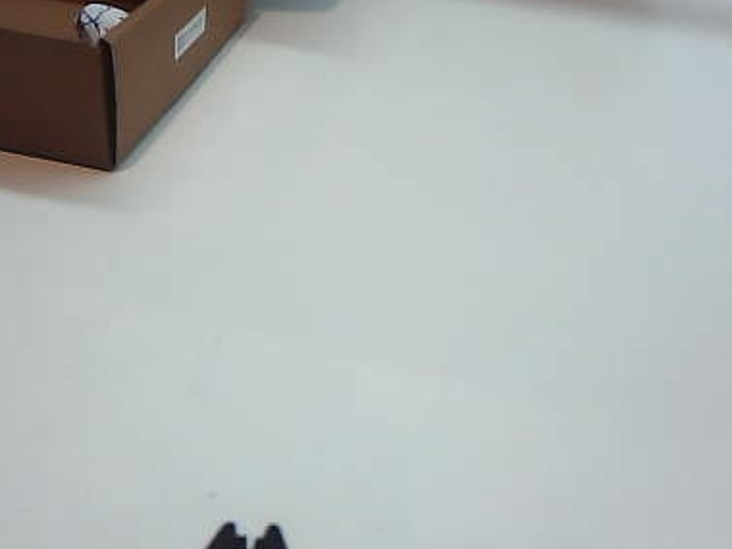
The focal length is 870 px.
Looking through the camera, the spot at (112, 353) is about 12 inches away.
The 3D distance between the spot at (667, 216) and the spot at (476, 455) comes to 7 inches.
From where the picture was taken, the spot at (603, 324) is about 13 inches away.
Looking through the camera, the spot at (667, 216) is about 16 inches away.
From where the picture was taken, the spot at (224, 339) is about 12 inches away.
